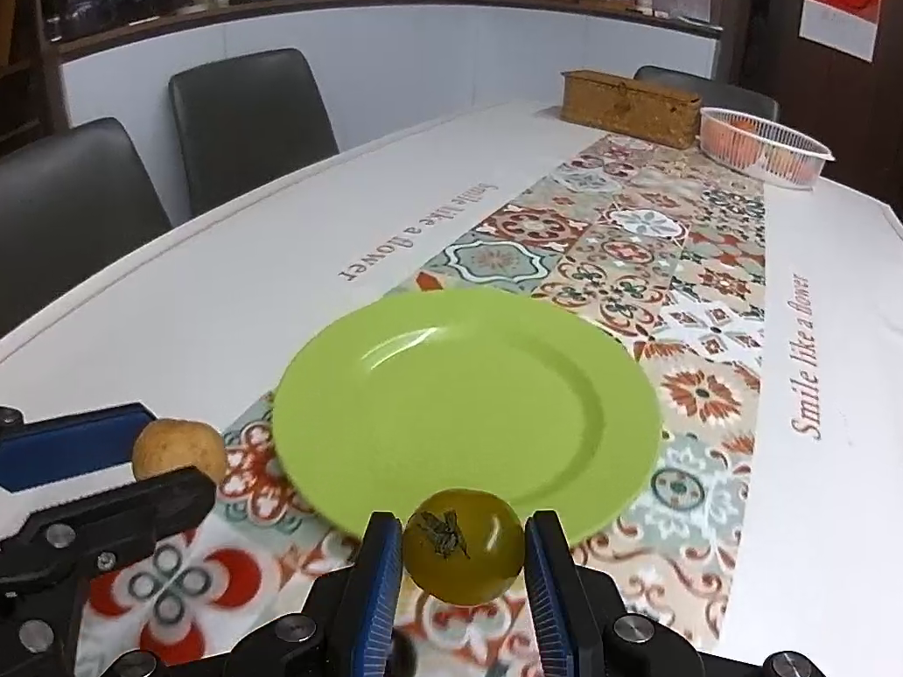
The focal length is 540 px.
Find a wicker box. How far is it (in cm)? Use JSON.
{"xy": [603, 100], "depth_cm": 88.6}
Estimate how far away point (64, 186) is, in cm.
65.4
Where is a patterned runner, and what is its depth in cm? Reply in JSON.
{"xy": [641, 238], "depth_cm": 53.4}
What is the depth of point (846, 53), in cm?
146.7
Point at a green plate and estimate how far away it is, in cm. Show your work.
Pixel: (457, 388)
Opposite edges: (274, 405), (660, 421)
Apparent size = √((660 - 274)² + (421 - 405)²) = 386 px
Actual size ≈ 21.9 cm
Distance = focal length × actual size / apparent size = 540 × 21.9 / 386 = 30.6 cm
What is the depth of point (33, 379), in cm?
33.4
